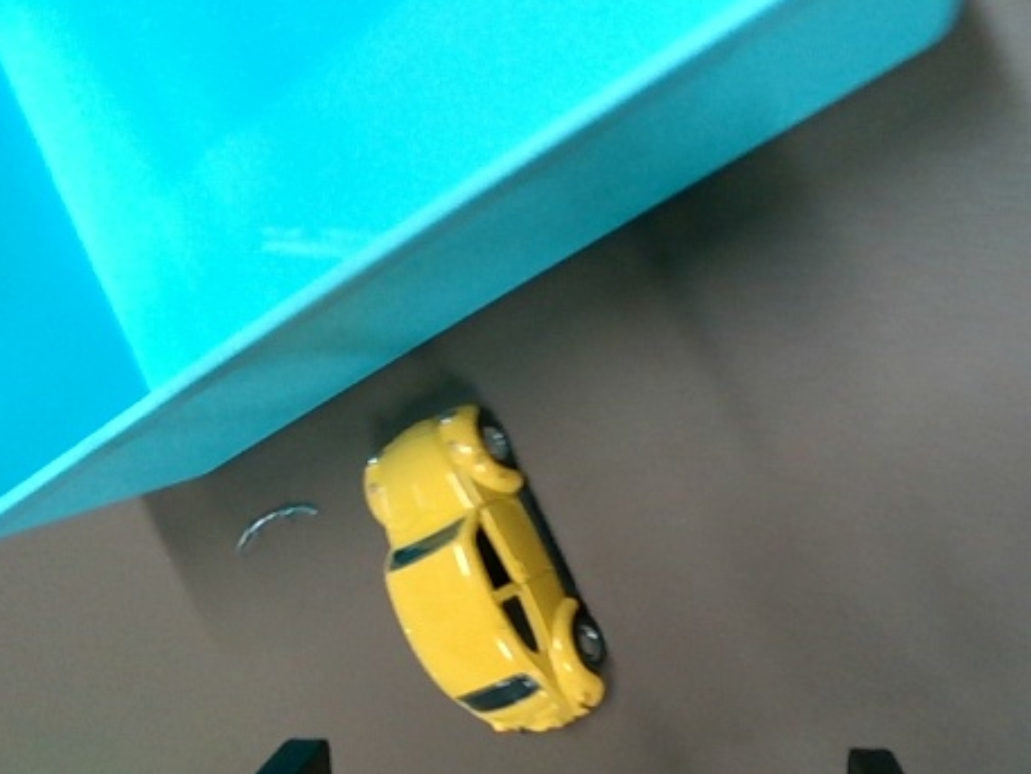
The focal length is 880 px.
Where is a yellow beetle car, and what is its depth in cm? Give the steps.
Position in the image: (495, 623)
Opposite edges: (406, 431), (548, 728)
Span in pixels = sqrt((548 - 406)**2 + (728 - 431)**2) = 329 px
Actual span ~ 10.3 cm
Distance from the camera = focal length * actual span / span in pixels = 880 * 10.3 / 329 = 27.6 cm
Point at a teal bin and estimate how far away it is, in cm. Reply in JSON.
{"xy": [235, 152], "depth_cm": 30.5}
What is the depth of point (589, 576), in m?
0.286
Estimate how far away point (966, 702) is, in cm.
24.9
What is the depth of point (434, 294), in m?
0.224
